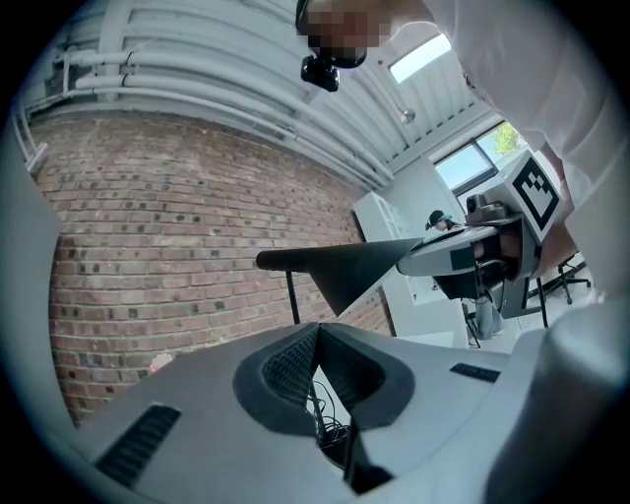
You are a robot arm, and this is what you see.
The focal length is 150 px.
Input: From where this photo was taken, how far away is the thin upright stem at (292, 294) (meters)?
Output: 0.268
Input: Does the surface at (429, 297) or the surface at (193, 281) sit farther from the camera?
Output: surface at (429, 297)
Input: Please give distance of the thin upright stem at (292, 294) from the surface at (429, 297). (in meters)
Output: 1.437
